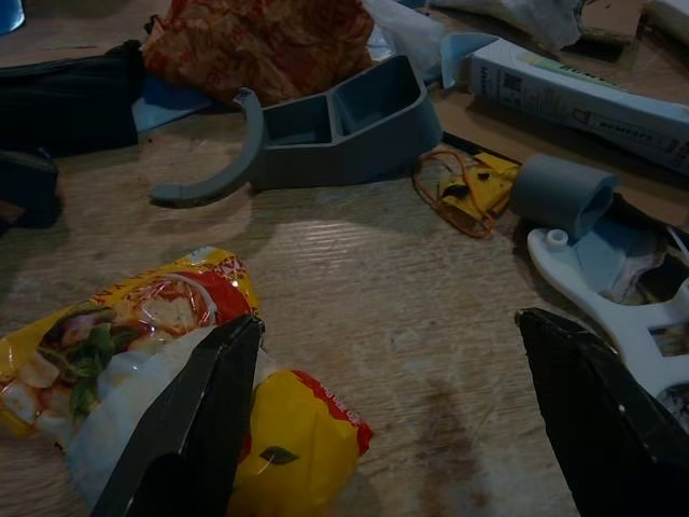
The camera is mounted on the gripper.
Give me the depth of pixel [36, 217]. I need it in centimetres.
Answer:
20.6 cm.
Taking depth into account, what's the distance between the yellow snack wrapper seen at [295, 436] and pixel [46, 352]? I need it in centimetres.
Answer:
About 7.8 cm apart.
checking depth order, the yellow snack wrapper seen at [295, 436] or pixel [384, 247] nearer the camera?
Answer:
That would be the yellow snack wrapper seen at [295, 436].
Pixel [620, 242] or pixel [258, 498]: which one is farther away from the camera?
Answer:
Pixel [620, 242] is more distant.
